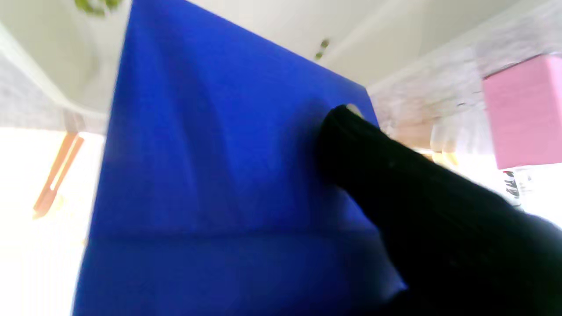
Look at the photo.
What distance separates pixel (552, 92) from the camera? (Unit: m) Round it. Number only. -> 0.23
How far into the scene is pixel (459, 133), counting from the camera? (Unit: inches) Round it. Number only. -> 20
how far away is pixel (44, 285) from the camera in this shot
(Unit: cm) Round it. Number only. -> 32
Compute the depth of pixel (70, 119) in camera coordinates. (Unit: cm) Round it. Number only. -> 34
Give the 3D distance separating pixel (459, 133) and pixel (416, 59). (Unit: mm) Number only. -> 402
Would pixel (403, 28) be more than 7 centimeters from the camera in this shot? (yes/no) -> yes
